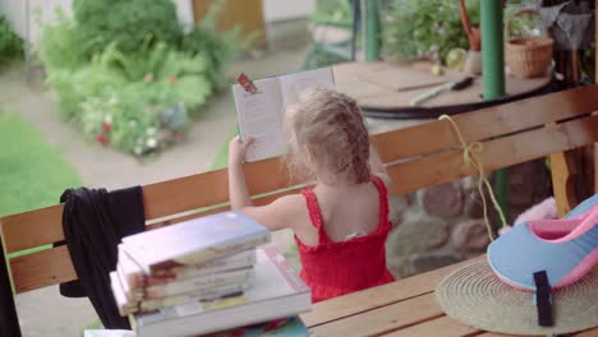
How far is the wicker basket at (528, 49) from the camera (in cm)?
407.0
